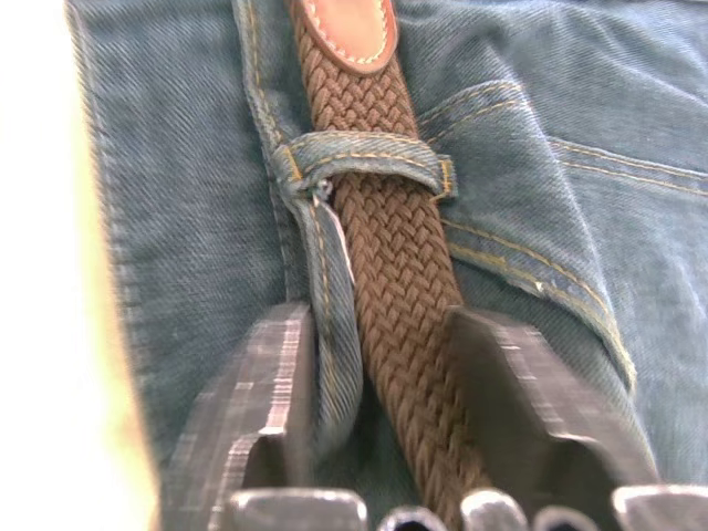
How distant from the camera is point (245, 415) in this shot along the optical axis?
0.200 feet

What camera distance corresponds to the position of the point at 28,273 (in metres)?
0.088

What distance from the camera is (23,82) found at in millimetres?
96

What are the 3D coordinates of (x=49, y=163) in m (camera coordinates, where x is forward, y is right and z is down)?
(0.094, -0.067, -0.023)

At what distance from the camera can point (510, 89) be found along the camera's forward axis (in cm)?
12.4

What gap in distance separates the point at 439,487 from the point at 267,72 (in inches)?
4.19

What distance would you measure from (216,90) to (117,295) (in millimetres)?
57

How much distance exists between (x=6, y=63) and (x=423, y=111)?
0.102 meters

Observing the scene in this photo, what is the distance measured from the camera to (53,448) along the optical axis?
0.082 metres

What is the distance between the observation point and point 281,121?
0.358ft

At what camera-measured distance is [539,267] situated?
10.6 centimetres

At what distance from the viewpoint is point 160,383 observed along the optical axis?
0.091 meters

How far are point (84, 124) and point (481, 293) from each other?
0.338ft

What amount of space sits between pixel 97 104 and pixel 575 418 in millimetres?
116

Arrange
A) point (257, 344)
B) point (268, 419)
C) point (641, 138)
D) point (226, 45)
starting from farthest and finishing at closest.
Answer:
1. point (641, 138)
2. point (226, 45)
3. point (257, 344)
4. point (268, 419)

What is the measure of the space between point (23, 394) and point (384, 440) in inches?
2.93

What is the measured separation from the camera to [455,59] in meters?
0.127

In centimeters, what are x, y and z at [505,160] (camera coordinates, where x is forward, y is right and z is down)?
(11.7, 4.1, -2.8)

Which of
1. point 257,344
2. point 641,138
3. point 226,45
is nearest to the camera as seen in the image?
point 257,344

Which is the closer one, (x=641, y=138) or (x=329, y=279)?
(x=329, y=279)

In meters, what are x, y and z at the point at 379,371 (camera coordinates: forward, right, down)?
(0.095, 0.005, 0.023)

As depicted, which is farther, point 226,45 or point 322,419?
point 226,45

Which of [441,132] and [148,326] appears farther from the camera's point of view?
[441,132]
